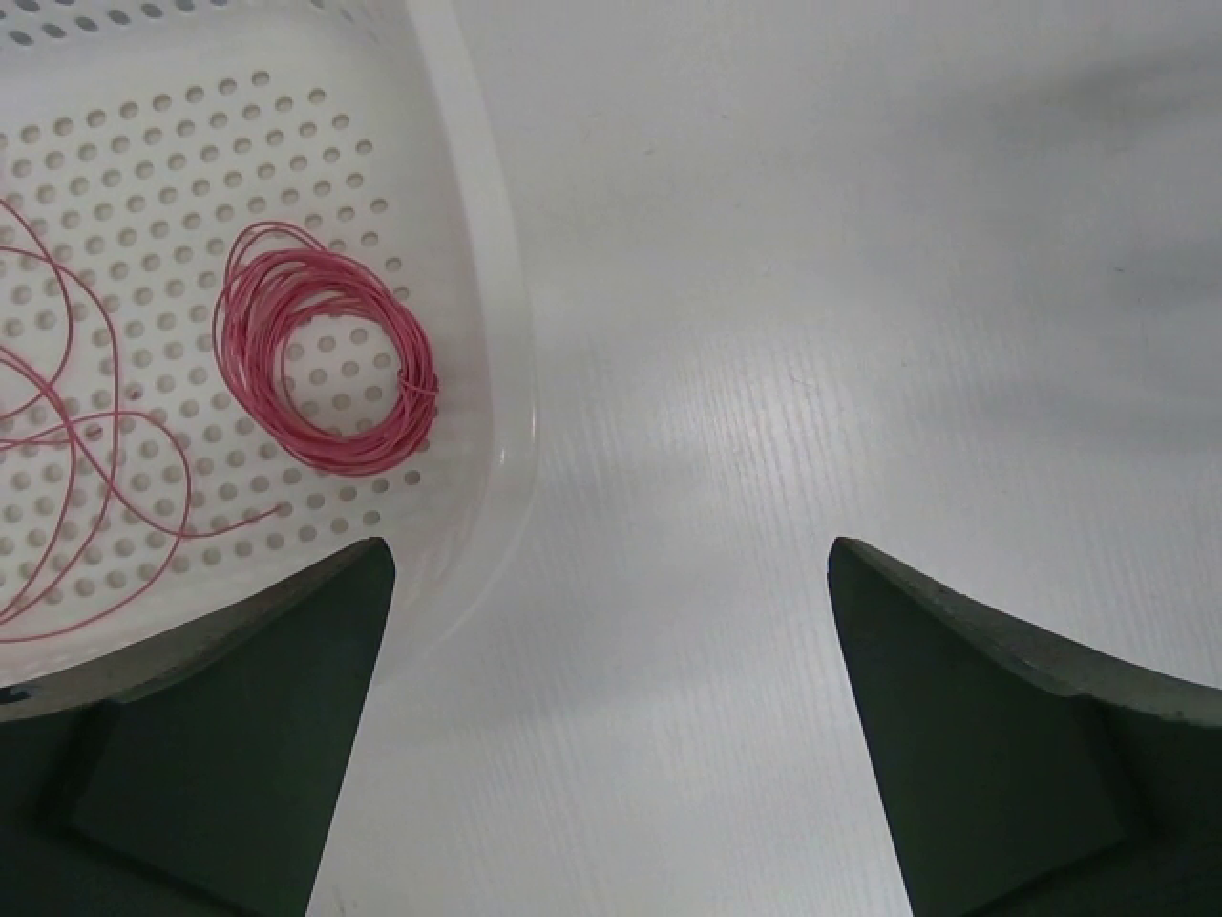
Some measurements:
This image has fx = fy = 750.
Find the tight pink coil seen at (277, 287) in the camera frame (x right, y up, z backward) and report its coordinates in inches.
(-4.6, 2.5, -10.2)
